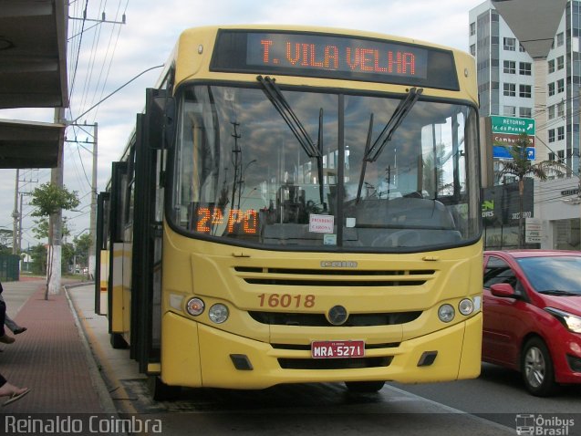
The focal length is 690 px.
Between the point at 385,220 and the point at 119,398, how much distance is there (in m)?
3.67

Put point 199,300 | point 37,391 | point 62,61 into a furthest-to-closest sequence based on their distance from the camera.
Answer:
point 62,61 > point 37,391 > point 199,300

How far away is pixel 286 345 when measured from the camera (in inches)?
222

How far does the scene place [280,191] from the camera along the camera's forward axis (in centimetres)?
587

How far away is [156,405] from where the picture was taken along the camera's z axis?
7183 mm

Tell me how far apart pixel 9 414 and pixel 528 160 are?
36601 mm

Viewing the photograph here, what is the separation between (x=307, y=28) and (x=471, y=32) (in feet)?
252

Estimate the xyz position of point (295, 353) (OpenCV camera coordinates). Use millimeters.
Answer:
(45, 1105, 5594)

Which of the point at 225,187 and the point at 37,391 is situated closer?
the point at 225,187

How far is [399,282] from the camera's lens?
5891 millimetres

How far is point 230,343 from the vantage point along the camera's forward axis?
553cm

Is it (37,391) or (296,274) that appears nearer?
(296,274)

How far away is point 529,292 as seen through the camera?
8174 millimetres

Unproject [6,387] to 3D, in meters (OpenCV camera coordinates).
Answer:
(-2.42, 1.44, 5.84)

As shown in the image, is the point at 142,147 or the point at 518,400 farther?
the point at 518,400

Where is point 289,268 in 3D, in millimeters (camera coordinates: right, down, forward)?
(-8, 415, 5625)

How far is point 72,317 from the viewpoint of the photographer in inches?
682

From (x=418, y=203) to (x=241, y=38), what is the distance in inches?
85.2

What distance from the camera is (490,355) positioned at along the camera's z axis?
29.0 ft

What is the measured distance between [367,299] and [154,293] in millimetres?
1889

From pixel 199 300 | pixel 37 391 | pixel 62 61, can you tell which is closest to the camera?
pixel 199 300

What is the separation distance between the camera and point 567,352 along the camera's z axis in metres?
7.33

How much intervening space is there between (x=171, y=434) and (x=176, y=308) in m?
1.19
